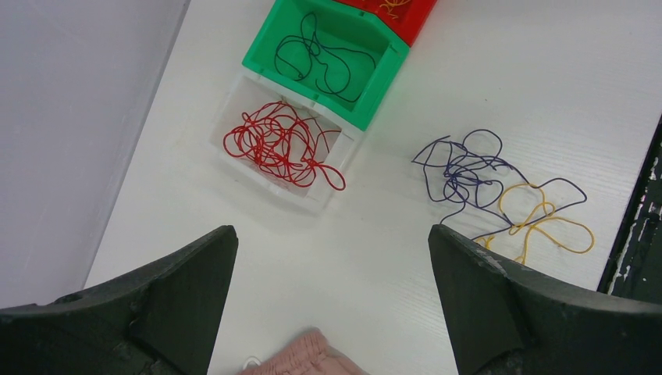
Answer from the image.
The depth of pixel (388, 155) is 445 mm.
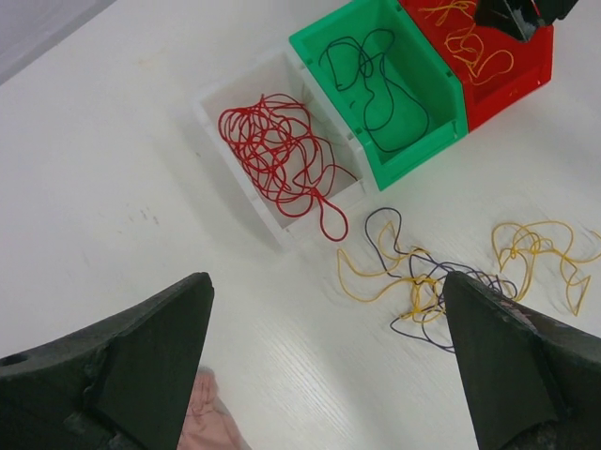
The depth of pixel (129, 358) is 90 mm.
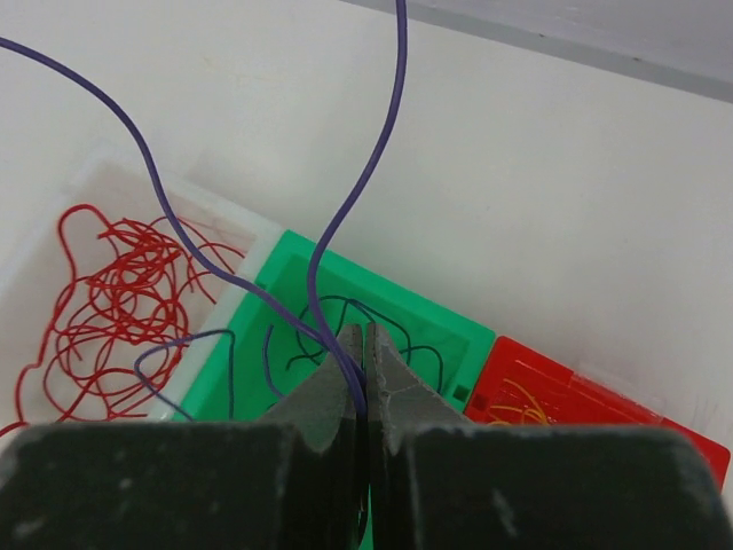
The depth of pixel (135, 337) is 313 mm.
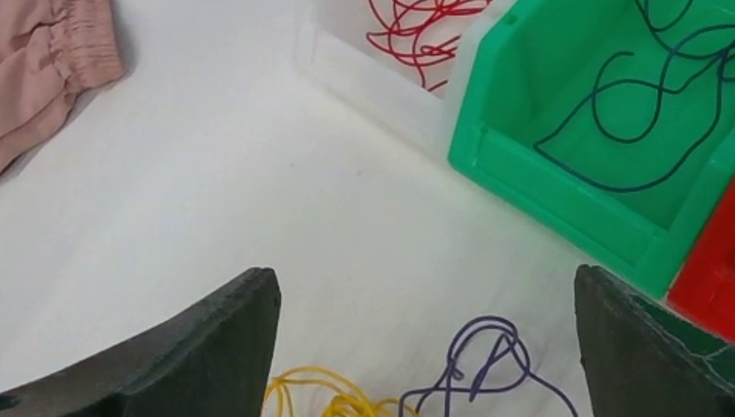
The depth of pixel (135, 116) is 459 mm.
